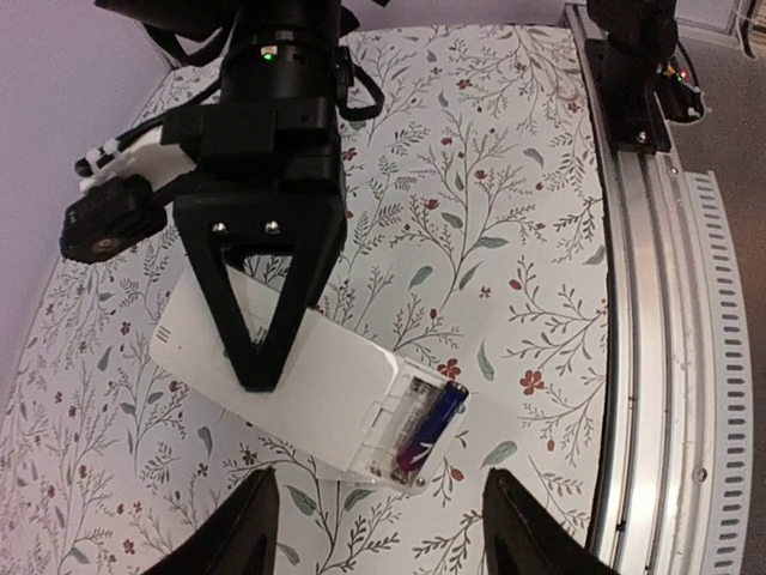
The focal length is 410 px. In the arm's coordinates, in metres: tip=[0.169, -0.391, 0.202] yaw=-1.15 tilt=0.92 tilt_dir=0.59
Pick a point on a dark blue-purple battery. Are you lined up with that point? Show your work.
Dark blue-purple battery: at (453, 395)
Where the gripper would land if lowered vertically: (419, 484)
Offset right in the image ~ 0.016 m
Offset up in the image ~ 0.036 m
Image right, in the arm's axes = (cos(yaw), sin(yaw)) = (cos(-1.15), sin(-1.15)) = (0.408, -0.913)
Image up, in the arm's axes = (-sin(yaw), cos(yaw)) = (0.913, 0.408)
Move = offset right * image right + offset up * image up = 0.016 * (0.408, -0.913) + 0.036 * (0.913, 0.408) = (0.039, 0.000) m
New position = tip + move = (0.169, -0.391) + (0.039, 0.000) = (0.208, -0.391) m
Length of the move = sqrt(0.039**2 + 0.000**2) = 0.039 m
Lined up (within 0.02 m)? 0.039 >= 0.02, so no
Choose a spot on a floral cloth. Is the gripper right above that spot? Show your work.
Floral cloth: at (472, 268)
Where the gripper would land if lowered vertically: (419, 484)
Offset right in the image ~ 0.033 m
Offset up in the image ~ 0.164 m
Image right, in the arm's axes = (cos(yaw), sin(yaw)) = (cos(-1.15), sin(-1.15)) = (0.408, -0.913)
Image up, in the arm's axes = (-sin(yaw), cos(yaw)) = (0.913, 0.408)
Move = offset right * image right + offset up * image up = 0.033 * (0.408, -0.913) + 0.164 * (0.913, 0.408) = (0.163, 0.037) m
New position = tip + move = (0.169, -0.391) + (0.163, 0.037) = (0.332, -0.354) m
Length of the move = sqrt(0.163**2 + 0.037**2) = 0.167 m
Lined up (within 0.02 m)? 0.167 >= 0.02, so no
